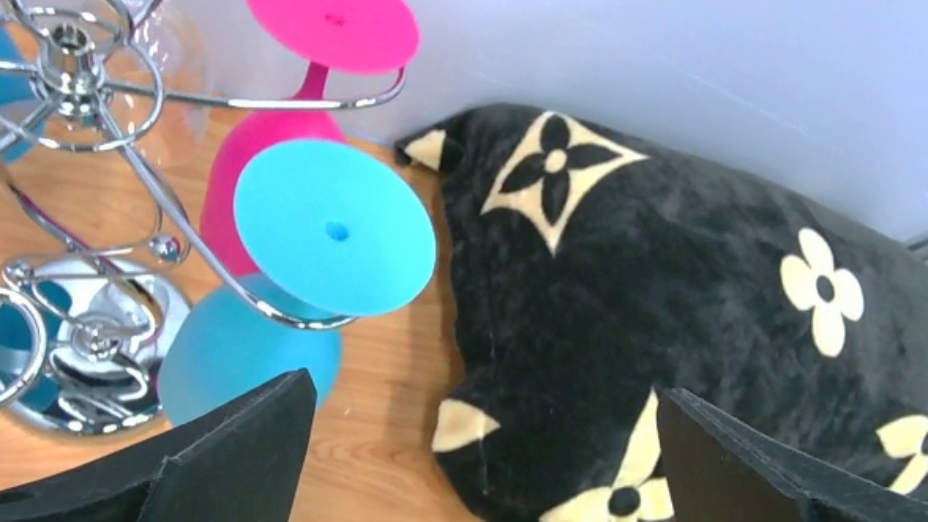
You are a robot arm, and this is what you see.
Operator: Suppose a half-photo thumbnail must include the blue cup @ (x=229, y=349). Which half, right or left, should it show?
Robot: Left
Operator: Would a sideways shift to the camera's left take the gripper away from or toward the blue cup?
Robot: Toward
